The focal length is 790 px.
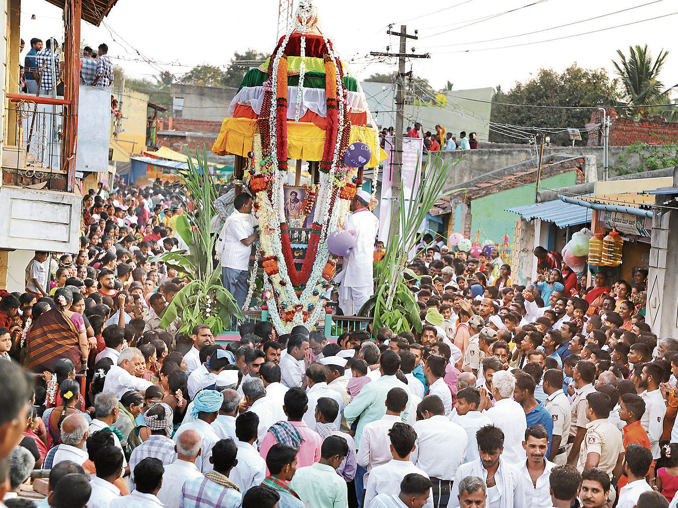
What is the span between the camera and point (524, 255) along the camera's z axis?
1734 centimetres

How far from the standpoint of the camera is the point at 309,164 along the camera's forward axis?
11.8 metres

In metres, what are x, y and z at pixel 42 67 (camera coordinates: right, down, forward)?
(-4.19, -2.64, 11.25)

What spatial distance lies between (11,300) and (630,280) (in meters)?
9.24

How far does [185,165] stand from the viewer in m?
29.2

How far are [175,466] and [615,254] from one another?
8825 mm

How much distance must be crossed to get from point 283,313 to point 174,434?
469 centimetres

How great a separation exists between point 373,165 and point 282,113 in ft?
4.89

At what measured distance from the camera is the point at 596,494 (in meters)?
4.33

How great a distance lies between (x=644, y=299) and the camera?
1063 centimetres

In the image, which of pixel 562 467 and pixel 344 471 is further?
pixel 344 471

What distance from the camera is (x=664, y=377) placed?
6267mm

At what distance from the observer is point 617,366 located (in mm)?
6827

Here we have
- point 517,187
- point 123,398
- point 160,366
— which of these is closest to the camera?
point 123,398

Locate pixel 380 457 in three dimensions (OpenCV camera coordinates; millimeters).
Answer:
(276, 1348, 5264)

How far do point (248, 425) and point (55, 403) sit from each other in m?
1.86

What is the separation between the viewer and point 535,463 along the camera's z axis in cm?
489

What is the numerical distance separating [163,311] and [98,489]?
18.0 ft

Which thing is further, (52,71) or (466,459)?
(52,71)

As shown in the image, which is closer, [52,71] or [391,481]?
[391,481]

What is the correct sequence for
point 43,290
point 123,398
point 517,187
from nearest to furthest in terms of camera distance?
point 123,398 → point 43,290 → point 517,187

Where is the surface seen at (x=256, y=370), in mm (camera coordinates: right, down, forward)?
(-668, 942, 6414)

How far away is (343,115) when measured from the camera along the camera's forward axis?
34.8 ft
